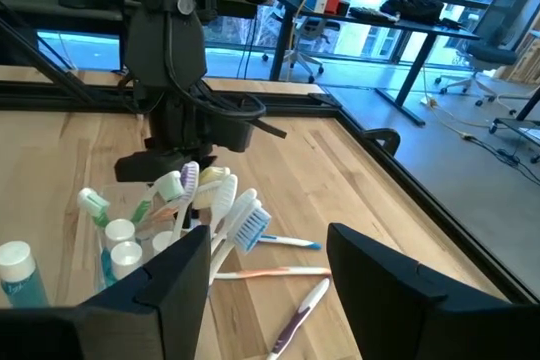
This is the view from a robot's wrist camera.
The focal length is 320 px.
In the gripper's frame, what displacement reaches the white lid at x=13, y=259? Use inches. left 6.8; down 3.0; forward 3.7
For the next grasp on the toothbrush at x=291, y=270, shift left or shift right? right
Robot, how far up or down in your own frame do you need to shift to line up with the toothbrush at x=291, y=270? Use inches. down 6.7
